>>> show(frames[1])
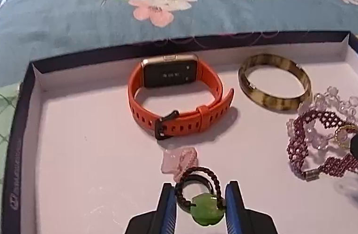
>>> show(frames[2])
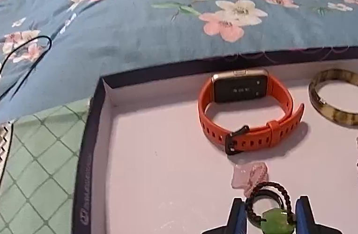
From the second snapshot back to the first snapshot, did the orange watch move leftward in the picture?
Yes
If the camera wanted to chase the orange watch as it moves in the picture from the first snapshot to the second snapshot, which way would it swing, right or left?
Right
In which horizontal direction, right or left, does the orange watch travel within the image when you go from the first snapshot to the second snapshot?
Right
